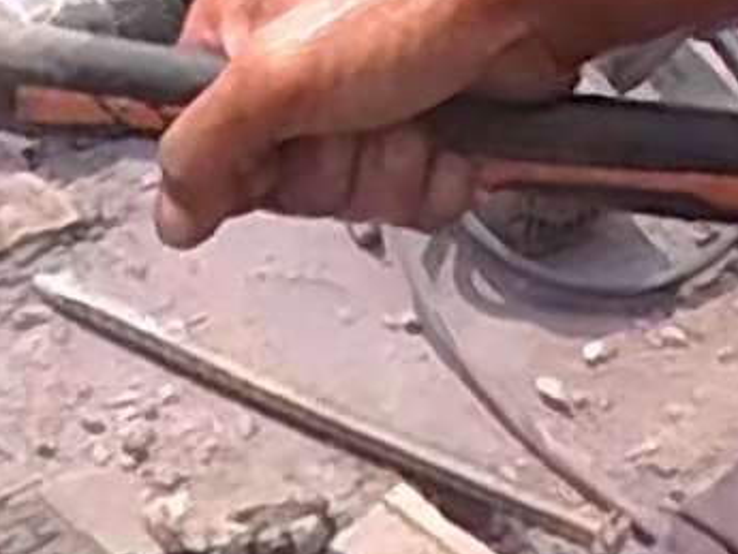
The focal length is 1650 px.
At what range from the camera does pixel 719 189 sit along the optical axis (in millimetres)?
468

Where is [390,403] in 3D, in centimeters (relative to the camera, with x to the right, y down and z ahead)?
(0.9, 5.1, 66.3)

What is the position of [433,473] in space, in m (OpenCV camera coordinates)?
(0.025, 0.076, 0.640)

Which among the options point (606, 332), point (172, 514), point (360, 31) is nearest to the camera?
point (360, 31)

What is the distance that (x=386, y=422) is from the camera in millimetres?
655

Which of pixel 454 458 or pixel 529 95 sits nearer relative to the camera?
pixel 529 95

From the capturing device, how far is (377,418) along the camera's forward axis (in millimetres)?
656

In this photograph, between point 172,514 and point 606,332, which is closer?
point 172,514

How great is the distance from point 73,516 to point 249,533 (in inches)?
3.19

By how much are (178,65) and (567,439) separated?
27.7 cm

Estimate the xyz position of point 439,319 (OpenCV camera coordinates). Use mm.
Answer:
(30, 18, 691)

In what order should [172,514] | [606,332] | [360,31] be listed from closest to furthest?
[360,31] < [172,514] < [606,332]

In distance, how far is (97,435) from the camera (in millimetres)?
652

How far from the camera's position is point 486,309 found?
0.702 metres

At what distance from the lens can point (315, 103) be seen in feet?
1.412

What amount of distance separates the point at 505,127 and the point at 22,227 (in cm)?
31.5

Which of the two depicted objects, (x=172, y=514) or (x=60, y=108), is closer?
(x=60, y=108)

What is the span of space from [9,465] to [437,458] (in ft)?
0.537

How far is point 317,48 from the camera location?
1.389 ft

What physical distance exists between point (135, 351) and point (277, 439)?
7.2 cm

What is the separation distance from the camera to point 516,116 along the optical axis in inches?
17.93

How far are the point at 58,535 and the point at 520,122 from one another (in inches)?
10.77

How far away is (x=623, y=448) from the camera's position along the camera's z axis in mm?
665
